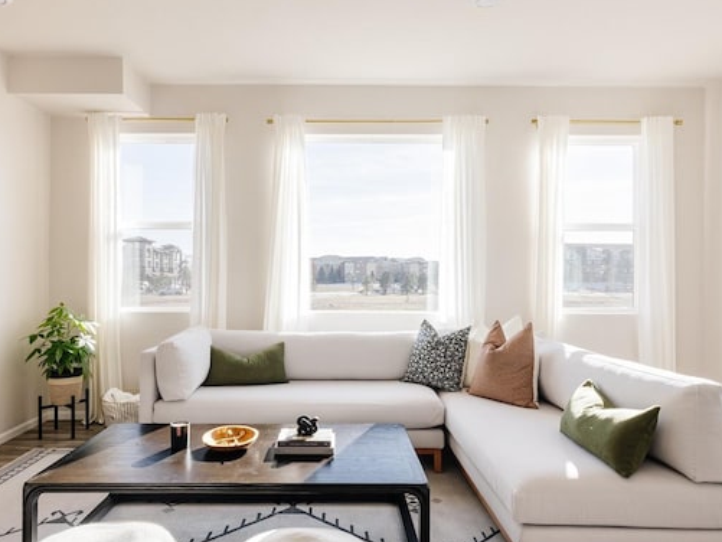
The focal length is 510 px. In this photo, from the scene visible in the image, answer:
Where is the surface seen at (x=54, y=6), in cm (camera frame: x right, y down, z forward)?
(-185, -159, 295)

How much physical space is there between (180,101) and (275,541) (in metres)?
3.71

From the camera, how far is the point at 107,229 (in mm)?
4079

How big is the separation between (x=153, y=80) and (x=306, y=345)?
2529mm

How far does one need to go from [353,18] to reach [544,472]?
2.73 metres

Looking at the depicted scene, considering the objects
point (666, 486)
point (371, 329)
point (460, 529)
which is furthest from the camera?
point (371, 329)

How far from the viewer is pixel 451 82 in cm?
422

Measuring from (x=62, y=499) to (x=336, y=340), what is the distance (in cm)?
189

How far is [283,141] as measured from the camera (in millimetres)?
4129

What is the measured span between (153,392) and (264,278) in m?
1.45

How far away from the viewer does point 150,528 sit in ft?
5.33

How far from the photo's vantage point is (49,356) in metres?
3.63

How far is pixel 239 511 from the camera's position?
2.53 meters

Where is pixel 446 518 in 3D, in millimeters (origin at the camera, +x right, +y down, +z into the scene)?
(412, 1205, 2493)

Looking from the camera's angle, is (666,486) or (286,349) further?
(286,349)

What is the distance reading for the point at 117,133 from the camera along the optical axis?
13.4 ft

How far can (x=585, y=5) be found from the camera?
3042mm

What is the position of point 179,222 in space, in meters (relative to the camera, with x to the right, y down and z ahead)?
(-1.57, -0.42, 4.30)

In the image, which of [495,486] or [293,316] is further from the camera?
[293,316]

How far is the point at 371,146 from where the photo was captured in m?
4.38

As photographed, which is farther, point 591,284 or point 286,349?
point 591,284

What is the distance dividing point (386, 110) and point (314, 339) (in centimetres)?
202

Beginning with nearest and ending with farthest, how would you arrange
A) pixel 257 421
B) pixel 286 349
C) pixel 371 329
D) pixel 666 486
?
pixel 666 486, pixel 257 421, pixel 286 349, pixel 371 329
